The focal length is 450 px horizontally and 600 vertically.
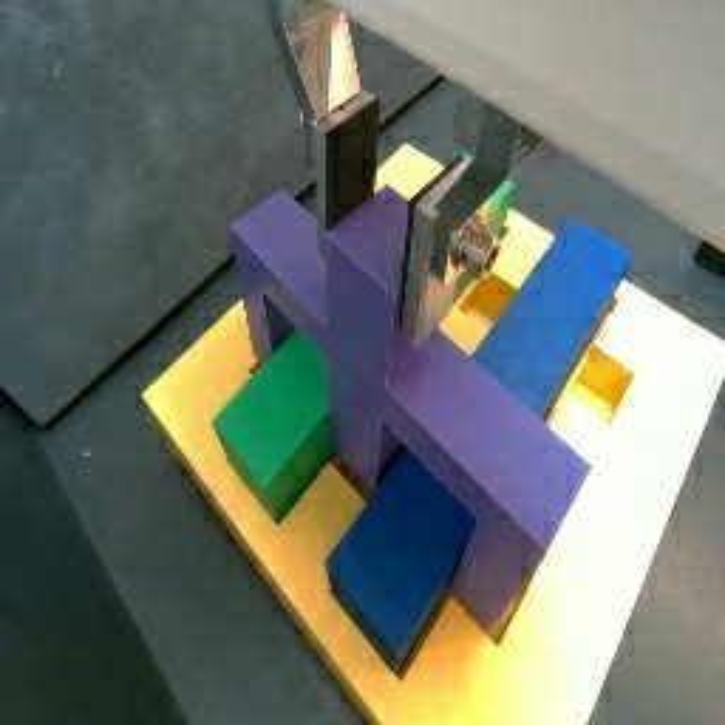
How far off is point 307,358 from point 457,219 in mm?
116

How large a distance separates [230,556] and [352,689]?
0.100 meters

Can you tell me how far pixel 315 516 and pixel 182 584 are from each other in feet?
0.314

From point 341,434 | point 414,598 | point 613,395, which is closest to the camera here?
point 414,598

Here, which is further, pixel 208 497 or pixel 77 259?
pixel 77 259

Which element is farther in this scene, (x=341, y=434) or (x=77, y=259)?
(x=77, y=259)

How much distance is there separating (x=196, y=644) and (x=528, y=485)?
0.183 meters

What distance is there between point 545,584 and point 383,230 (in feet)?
0.431

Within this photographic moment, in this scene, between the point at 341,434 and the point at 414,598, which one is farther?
the point at 341,434

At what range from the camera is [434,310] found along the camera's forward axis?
13.3cm

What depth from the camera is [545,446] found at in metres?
0.146

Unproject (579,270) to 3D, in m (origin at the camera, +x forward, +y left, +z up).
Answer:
(0.231, -0.118, 0.038)

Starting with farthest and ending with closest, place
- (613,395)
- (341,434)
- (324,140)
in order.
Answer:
(613,395)
(341,434)
(324,140)

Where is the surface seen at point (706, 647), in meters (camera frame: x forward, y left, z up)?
(0.222, -0.177, -0.106)

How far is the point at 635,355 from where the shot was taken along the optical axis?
23.8cm

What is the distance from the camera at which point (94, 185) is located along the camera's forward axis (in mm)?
303

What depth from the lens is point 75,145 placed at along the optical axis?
11.67 inches

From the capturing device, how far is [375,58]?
0.424 metres

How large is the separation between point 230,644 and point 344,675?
82 mm

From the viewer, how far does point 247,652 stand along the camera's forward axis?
22.7 centimetres

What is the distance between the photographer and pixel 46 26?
0.947 ft

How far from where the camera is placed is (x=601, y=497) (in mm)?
202

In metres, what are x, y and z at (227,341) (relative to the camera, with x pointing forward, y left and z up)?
(0.254, 0.072, 0.011)
